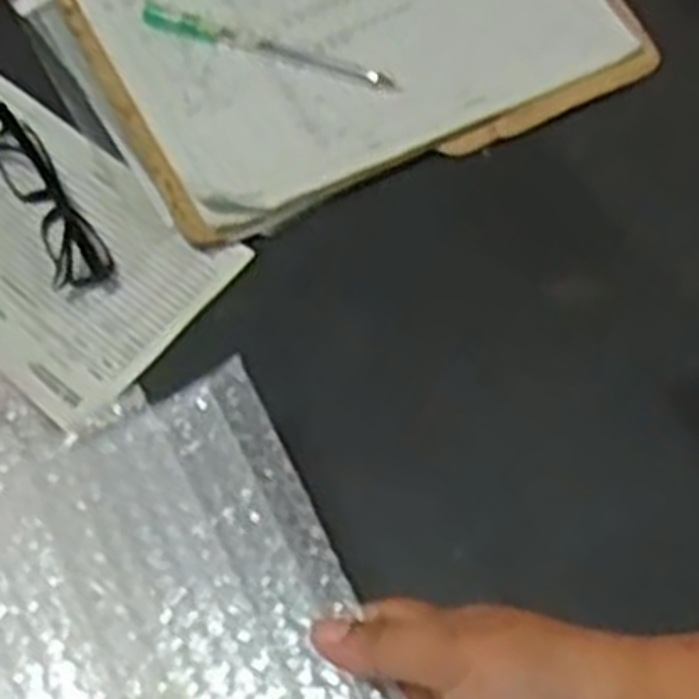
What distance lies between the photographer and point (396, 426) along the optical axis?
619 millimetres

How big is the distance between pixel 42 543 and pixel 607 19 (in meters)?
0.46

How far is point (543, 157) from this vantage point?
67.6 cm

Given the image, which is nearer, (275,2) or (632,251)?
(632,251)

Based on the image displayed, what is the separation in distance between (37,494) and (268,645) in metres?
0.11

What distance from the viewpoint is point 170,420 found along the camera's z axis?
52.7 cm

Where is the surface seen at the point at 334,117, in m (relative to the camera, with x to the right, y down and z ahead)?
(-0.009, -0.131, 0.695)

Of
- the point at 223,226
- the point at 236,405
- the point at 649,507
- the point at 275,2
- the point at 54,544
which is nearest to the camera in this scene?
the point at 54,544

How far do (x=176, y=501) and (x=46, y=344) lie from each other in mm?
176

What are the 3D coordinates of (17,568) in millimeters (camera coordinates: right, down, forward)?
(-125, 82, 472)

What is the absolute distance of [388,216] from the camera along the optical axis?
0.66 m

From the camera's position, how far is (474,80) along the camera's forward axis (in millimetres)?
709

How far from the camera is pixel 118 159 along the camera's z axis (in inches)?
27.41

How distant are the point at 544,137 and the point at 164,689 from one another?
37.6 centimetres

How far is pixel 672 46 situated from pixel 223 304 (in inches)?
12.05

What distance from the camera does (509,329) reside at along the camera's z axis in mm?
623

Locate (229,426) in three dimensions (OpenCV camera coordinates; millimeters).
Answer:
(-50, 33, 525)

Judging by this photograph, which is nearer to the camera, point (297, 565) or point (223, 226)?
point (297, 565)

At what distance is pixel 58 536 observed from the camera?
496 mm

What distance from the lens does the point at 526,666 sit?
0.40 meters

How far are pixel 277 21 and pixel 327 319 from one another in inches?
7.92

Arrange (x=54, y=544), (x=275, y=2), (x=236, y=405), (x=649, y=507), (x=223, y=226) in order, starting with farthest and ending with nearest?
(x=275, y=2) → (x=223, y=226) → (x=649, y=507) → (x=236, y=405) → (x=54, y=544)
